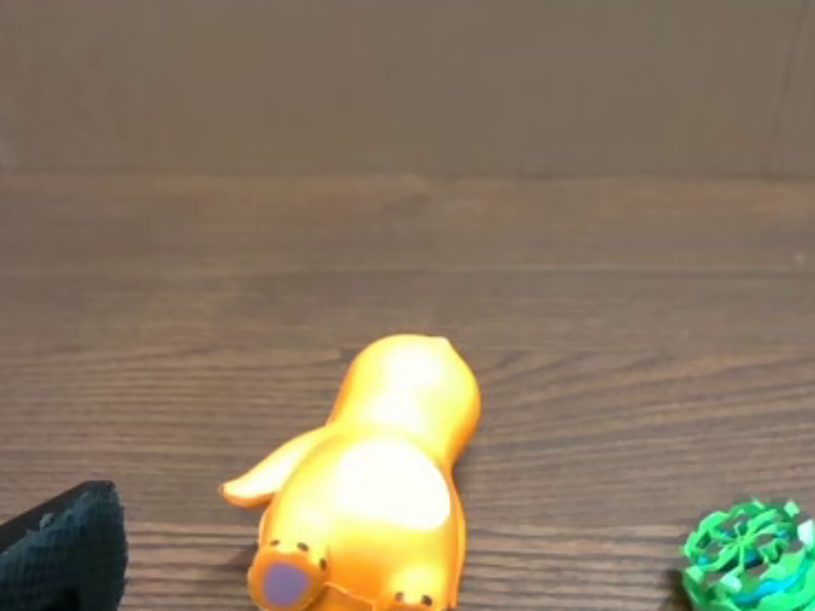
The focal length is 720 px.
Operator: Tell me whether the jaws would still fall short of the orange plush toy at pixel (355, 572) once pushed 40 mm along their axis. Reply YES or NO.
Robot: YES
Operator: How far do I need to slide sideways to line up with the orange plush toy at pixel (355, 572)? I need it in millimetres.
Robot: My estimate is 36 mm left.
